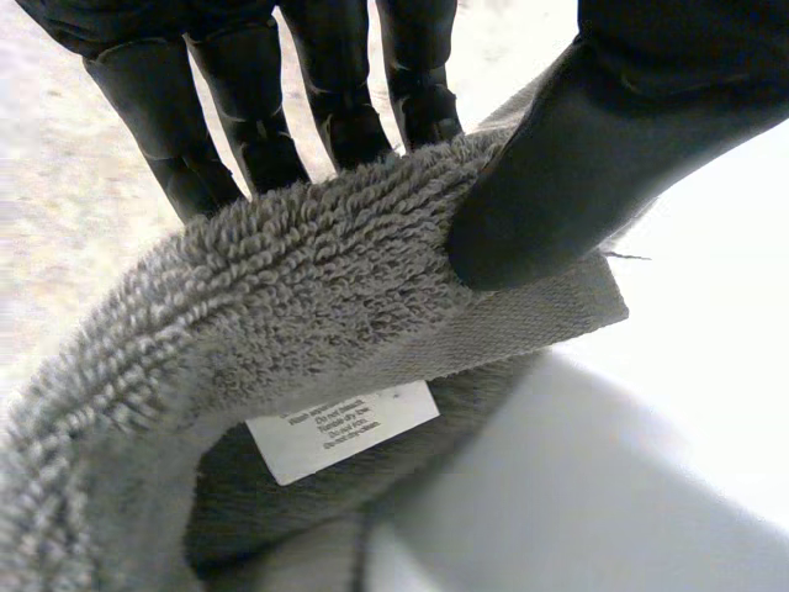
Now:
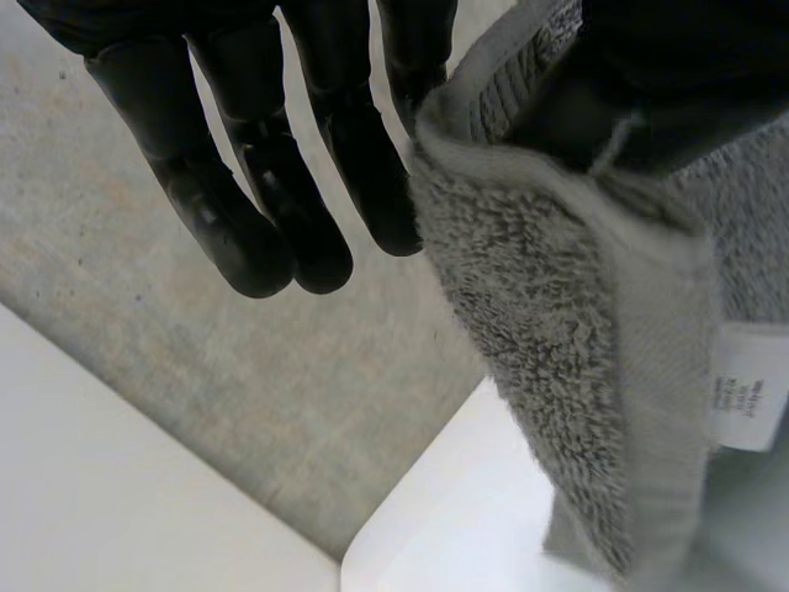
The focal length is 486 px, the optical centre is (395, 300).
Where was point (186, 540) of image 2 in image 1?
out of view
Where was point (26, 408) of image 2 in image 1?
out of view
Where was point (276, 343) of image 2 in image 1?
out of view
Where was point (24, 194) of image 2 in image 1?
out of view
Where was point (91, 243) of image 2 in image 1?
out of view
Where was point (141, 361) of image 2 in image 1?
out of view
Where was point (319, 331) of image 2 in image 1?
out of view
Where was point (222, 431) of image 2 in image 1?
out of view
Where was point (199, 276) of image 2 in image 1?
out of view
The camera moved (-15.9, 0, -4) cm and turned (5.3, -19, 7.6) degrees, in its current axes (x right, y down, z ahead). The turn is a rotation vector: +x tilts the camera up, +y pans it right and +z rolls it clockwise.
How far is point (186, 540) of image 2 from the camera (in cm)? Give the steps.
In image 1: out of view, so can't triangulate
Estimated depth ≈ 54.7 cm
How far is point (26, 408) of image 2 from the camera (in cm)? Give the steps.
In image 1: out of view, so can't triangulate
Estimated depth ≈ 54.4 cm
